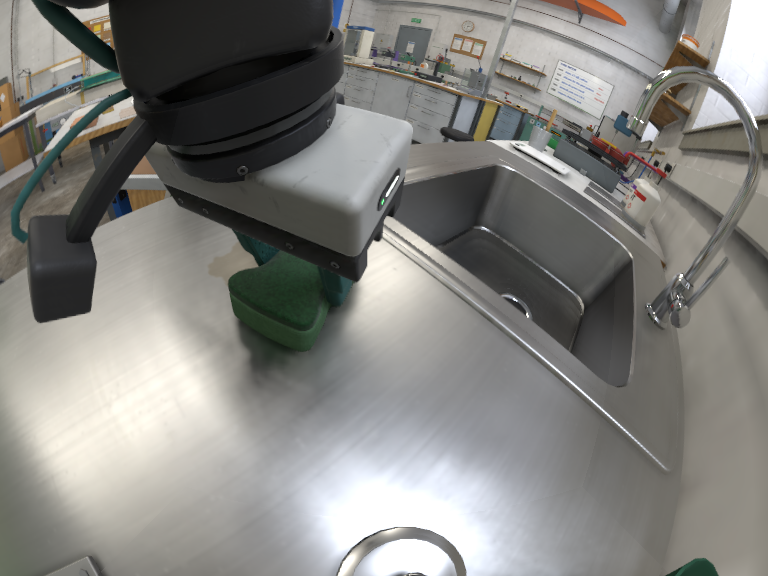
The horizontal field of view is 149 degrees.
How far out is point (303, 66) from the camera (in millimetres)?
55

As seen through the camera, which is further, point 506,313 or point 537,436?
point 506,313

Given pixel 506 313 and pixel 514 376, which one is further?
pixel 506 313

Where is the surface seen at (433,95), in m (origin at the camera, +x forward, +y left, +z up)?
(2.879, -0.576, 2.241)

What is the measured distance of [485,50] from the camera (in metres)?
4.565

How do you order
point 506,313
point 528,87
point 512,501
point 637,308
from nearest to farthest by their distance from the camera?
point 512,501 < point 506,313 < point 637,308 < point 528,87

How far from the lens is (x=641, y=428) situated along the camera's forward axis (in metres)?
0.177

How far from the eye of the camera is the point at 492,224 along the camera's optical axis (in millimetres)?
702

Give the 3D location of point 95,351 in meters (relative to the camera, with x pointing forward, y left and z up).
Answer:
(0.133, 0.204, -0.045)

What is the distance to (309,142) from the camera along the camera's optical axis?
80mm

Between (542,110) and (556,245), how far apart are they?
5.875 m

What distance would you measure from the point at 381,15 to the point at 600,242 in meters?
8.828

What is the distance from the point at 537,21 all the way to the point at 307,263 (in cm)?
691.6

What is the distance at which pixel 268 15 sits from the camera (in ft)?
0.137

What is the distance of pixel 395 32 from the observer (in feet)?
18.350

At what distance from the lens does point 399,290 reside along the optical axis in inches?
9.49

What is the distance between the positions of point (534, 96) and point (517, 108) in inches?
31.35

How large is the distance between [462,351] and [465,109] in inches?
143.29

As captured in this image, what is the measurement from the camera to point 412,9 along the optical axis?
494.4cm

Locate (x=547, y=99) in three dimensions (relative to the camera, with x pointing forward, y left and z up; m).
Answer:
(4.315, -3.218, 3.710)

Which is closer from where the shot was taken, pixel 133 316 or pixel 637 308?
pixel 133 316

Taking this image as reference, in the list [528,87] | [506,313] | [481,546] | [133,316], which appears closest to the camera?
[481,546]

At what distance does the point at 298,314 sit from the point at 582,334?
0.542 m
